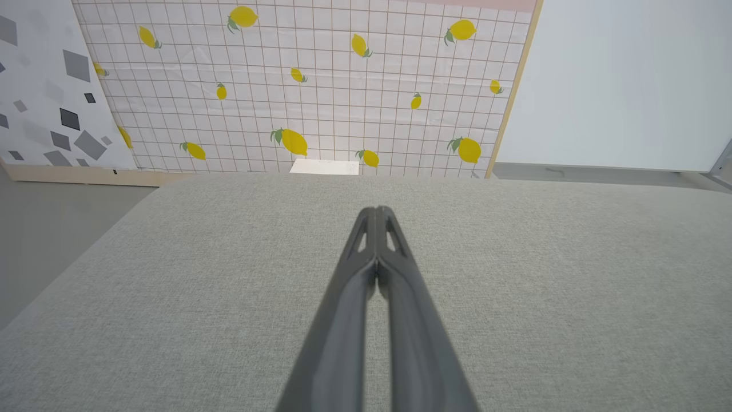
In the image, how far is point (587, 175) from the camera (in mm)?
1219

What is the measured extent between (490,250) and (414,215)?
0.099 metres

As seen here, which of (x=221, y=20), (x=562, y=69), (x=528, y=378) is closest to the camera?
(x=528, y=378)

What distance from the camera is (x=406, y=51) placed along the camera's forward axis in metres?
0.796

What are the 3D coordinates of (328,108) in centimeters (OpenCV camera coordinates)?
(-11.2, -27.5, 88.3)

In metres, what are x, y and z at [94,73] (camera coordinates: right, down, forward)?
(-0.821, -0.370, 0.811)

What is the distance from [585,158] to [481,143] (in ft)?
1.902

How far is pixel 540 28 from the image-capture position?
2.921 feet

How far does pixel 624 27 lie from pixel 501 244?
43.41 inches

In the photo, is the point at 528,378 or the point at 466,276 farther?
the point at 466,276

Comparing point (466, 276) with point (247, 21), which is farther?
point (247, 21)

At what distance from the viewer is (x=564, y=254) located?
30.6cm

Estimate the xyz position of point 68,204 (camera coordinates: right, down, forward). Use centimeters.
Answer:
(-106.5, 3.5, 96.1)

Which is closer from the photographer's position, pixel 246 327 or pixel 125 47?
pixel 246 327

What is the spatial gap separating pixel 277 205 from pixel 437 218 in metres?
0.214

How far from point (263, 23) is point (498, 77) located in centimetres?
69.3

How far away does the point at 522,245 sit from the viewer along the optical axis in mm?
315

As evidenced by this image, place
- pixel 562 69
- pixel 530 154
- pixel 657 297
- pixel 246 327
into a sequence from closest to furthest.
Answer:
pixel 246 327
pixel 657 297
pixel 562 69
pixel 530 154

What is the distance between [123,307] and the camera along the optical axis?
0.245 m

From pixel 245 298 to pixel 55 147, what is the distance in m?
1.258

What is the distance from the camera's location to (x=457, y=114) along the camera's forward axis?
0.891 m

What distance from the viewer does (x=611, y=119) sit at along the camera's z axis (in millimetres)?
1061

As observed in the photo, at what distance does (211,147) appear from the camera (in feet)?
3.149
